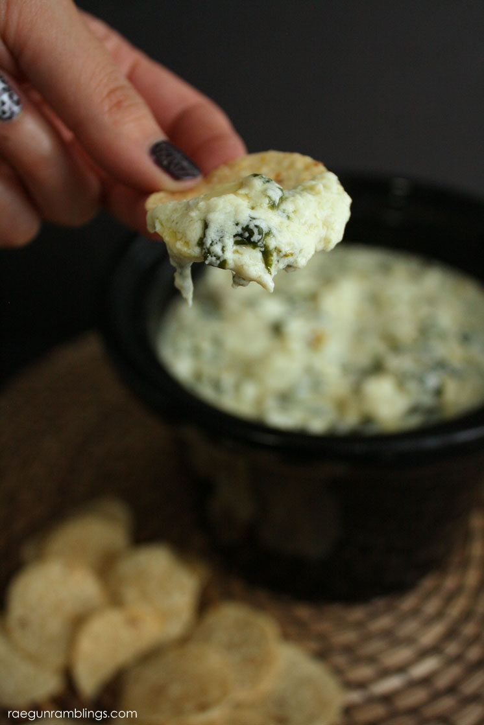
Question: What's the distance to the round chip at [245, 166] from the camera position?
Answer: 29.1 centimeters

